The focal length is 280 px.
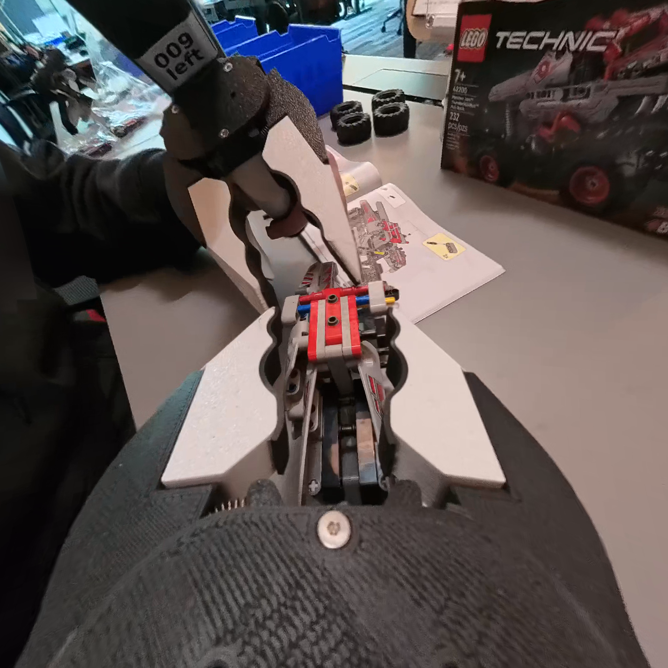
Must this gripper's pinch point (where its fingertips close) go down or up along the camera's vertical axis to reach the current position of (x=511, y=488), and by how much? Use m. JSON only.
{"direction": "down", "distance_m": 0.048}

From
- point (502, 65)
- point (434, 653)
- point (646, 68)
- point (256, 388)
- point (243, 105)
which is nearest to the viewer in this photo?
point (434, 653)

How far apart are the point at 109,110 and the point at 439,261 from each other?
1081 millimetres

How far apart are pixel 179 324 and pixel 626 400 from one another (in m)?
0.36

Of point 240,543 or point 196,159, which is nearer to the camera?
point 240,543

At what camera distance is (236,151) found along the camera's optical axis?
6.80 inches

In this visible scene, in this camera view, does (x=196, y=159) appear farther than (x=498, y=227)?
No

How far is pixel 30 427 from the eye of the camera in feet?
0.67

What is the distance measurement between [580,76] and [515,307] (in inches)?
7.15

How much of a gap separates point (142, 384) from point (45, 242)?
209 mm

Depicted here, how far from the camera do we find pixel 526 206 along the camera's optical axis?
0.947 feet

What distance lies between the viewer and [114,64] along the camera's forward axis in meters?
0.70

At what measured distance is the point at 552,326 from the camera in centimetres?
21.1

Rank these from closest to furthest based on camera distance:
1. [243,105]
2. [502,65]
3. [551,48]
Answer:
[243,105] < [551,48] < [502,65]

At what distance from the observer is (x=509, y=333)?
214mm

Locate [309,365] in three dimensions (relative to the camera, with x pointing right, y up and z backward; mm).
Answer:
(-12, -15, -133)

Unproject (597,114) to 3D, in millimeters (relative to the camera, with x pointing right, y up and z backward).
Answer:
(207, 172, -220)

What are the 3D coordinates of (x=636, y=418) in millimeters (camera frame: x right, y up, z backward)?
(181, -50, -168)

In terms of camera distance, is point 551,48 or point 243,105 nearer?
point 243,105

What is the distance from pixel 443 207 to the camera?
315mm

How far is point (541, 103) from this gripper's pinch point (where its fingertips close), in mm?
273

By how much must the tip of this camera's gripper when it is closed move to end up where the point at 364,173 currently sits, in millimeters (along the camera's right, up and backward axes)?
(38, 187, -198)

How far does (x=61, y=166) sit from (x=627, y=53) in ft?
1.61

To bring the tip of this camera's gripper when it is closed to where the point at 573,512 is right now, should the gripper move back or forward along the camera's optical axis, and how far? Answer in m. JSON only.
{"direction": "back", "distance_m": 0.097}

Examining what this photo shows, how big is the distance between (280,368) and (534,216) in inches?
12.08

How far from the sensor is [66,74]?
31.12 inches

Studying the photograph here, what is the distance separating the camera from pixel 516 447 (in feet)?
0.22
